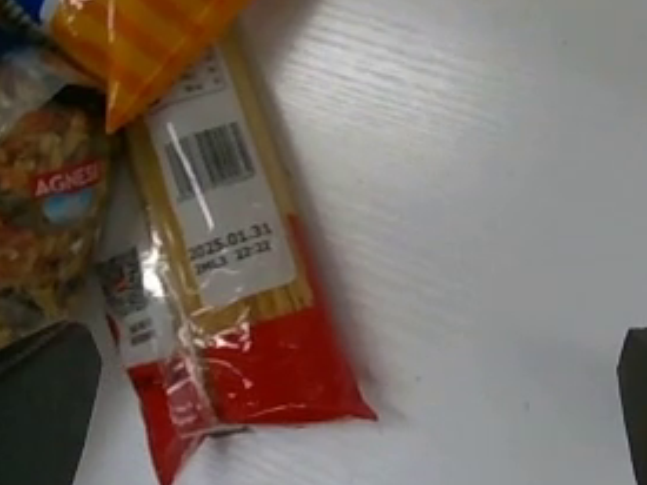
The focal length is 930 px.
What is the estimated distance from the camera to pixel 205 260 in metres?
0.312

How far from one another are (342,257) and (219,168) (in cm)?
5.4

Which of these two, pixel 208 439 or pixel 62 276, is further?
pixel 208 439

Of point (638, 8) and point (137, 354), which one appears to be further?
point (137, 354)

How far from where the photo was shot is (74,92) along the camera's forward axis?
0.996 feet

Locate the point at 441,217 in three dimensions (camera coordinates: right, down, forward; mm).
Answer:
(41, -9, 317)

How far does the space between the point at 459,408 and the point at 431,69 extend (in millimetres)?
117

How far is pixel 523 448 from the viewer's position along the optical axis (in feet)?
1.027

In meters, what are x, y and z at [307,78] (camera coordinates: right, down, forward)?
(-0.006, -0.058, 0.330)

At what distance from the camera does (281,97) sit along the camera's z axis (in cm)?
33.4

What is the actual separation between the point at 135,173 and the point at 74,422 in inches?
7.31

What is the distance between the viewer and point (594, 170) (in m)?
0.299

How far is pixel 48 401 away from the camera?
13.6cm

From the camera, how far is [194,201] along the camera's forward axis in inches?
12.36

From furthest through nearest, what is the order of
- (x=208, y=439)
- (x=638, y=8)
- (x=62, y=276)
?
(x=208, y=439), (x=62, y=276), (x=638, y=8)

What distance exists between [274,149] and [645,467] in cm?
21.2

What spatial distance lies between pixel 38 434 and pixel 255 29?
0.751 ft

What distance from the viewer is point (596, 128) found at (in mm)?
298

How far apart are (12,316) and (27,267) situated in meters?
0.018

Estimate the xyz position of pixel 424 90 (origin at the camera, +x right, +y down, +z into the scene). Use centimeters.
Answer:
(3.5, -5.2, 31.6)

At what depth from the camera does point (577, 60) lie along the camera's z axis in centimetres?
29.9

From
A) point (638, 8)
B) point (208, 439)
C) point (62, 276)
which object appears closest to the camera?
point (638, 8)
